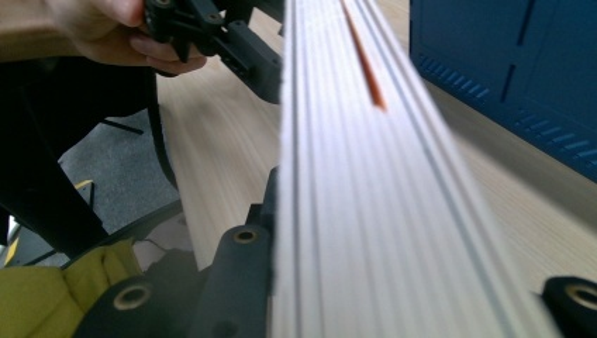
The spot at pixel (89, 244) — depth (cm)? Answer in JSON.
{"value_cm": 42.5}
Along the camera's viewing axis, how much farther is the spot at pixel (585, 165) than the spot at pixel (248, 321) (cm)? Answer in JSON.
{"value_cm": 9.9}
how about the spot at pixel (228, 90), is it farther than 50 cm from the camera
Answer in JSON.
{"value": false}
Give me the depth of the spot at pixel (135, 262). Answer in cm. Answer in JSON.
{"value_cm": 25.2}
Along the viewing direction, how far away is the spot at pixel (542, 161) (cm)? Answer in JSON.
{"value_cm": 16.3}
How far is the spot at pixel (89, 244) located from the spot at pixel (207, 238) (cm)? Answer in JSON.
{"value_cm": 34.1}
